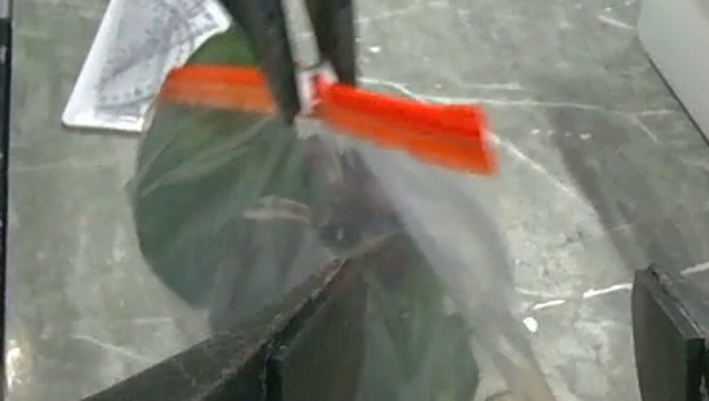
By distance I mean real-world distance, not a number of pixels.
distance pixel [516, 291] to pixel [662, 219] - 0.100 m
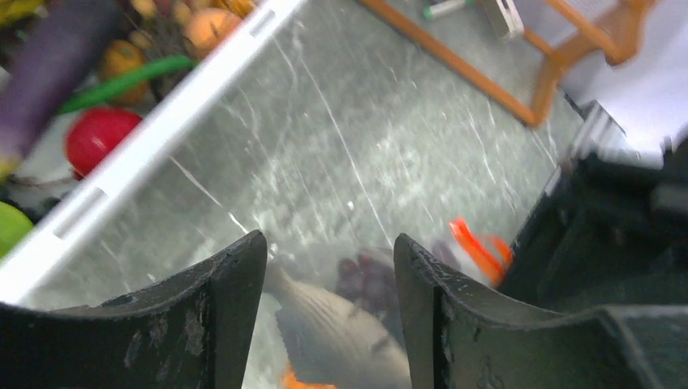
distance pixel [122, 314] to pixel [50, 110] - 0.339 m
